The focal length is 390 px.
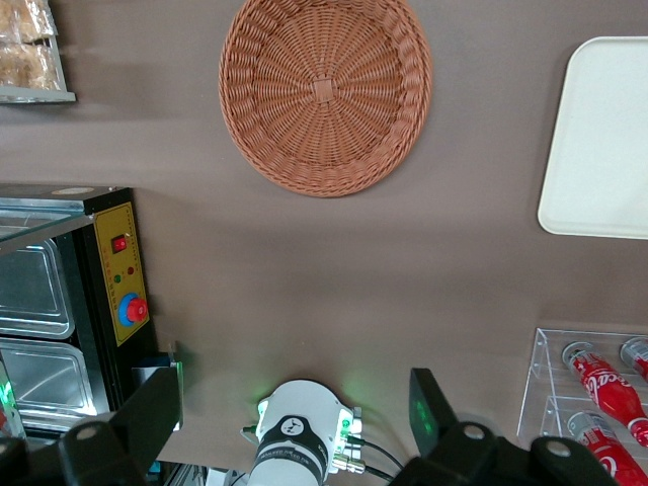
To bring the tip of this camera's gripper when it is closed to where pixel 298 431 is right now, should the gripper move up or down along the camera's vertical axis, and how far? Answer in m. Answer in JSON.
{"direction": "down", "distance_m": 0.241}

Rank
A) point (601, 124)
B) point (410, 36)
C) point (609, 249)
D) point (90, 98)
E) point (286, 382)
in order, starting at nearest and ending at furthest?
1. point (410, 36)
2. point (601, 124)
3. point (609, 249)
4. point (90, 98)
5. point (286, 382)

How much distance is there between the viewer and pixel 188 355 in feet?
2.549

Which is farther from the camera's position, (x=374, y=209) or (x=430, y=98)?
(x=374, y=209)

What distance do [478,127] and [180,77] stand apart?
0.456m

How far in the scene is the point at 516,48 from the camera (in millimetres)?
525

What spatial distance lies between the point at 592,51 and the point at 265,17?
0.438 meters

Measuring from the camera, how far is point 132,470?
87 millimetres

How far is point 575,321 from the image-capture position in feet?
2.081

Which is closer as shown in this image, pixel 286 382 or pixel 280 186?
pixel 280 186

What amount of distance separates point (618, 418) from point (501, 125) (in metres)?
0.428

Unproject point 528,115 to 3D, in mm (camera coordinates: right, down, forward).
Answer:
(283, -187, 550)

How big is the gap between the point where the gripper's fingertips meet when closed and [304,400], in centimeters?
57.1

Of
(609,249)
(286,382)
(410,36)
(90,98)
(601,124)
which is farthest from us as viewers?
(286,382)

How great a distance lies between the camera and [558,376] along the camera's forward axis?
665mm

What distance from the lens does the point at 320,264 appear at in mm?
670

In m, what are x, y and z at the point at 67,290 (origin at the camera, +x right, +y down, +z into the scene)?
(-0.406, 0.065, 0.611)

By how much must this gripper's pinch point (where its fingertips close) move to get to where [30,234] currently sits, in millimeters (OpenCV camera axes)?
(-346, -69, 309)

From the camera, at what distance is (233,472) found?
0.868 metres

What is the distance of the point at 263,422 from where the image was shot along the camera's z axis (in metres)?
0.698

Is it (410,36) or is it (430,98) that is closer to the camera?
(410,36)

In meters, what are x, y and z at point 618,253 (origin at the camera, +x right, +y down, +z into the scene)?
(0.441, 0.008, 0.591)

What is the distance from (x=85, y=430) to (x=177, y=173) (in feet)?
1.996

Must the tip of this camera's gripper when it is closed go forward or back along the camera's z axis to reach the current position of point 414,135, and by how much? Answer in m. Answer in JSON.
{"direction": "forward", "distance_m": 0.375}

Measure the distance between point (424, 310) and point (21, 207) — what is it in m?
0.653

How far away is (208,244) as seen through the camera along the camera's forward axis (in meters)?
0.691

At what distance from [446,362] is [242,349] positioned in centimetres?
37.8
